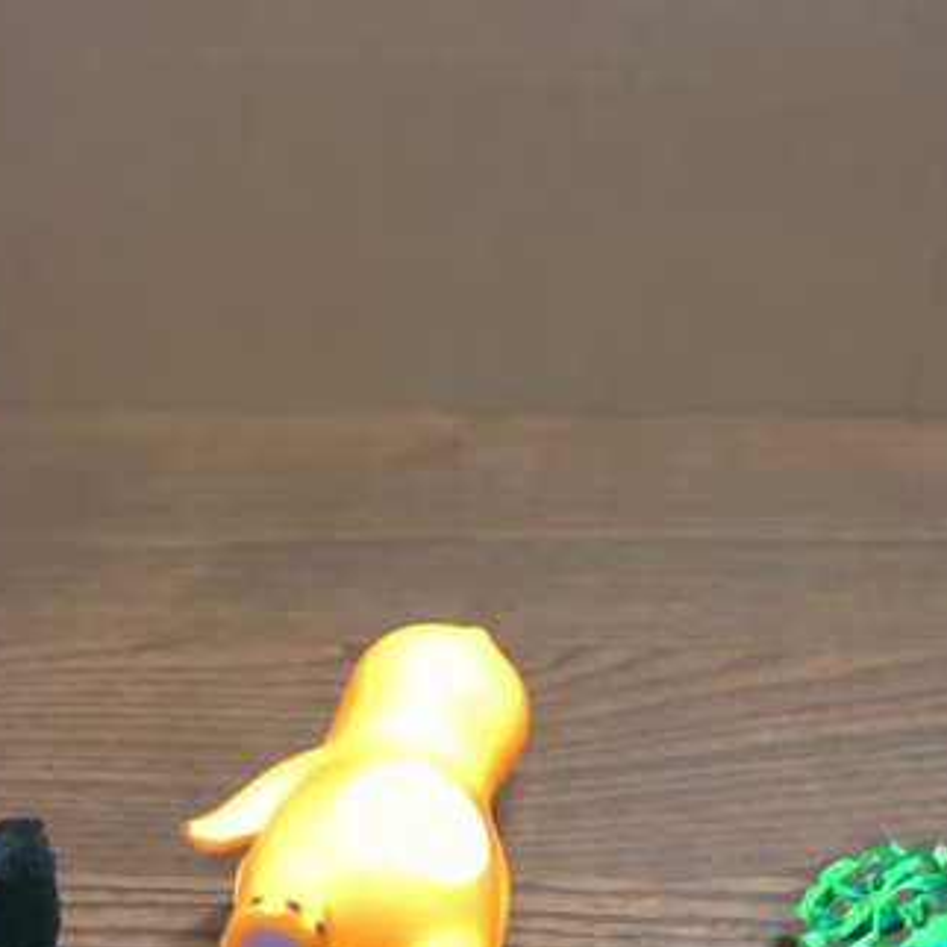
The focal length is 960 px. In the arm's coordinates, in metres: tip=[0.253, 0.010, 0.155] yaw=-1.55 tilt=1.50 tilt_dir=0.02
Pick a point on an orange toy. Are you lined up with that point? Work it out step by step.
Orange toy: at (363, 939)
Going straight down, the gripper lands: below the picture
Offset right in the picture: about -0.036 m
Offset up in the picture: about 0.077 m
Picture right, in the arm's axes = (cos(yaw), sin(yaw)) = (cos(-1.55), sin(-1.55)) = (0.021, -1.000)
Picture up, in the arm's axes = (-sin(yaw), cos(yaw)) = (1.000, 0.021)
Move = offset right * picture right + offset up * picture up = -0.036 * (0.021, -1.000) + 0.077 * (1.000, 0.021) = (0.076, 0.038) m
Goal = tip + move = (0.253, 0.010) + (0.076, 0.038) = (0.329, 0.048) m
Length of the move = sqrt(0.076^2 + 0.038^2) = 0.085 m
Lined up (within 0.02 m)? 0.085 >= 0.02, so no
